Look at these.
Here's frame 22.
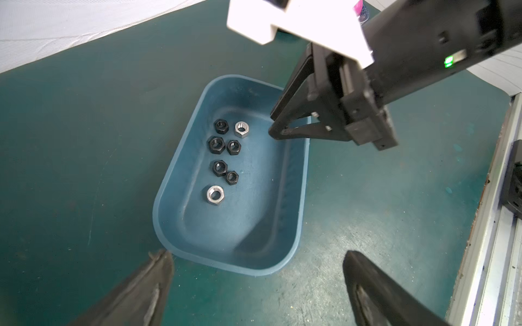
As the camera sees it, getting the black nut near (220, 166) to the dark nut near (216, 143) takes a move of 0.9 centimeters to the left, 3.5 centimeters up and 1.4 centimeters forward.
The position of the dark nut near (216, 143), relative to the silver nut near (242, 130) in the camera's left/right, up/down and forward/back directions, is 3.9 centimeters to the left, 2.2 centimeters down and 2.1 centimeters back.
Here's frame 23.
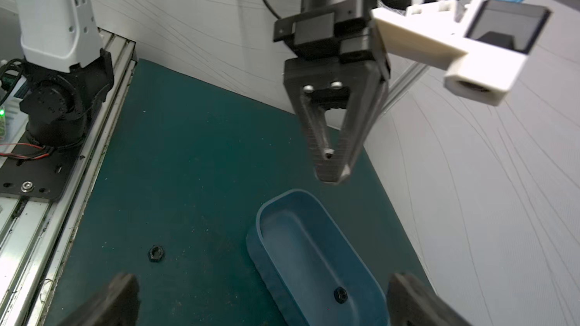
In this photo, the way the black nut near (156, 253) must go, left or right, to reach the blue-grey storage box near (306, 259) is right.
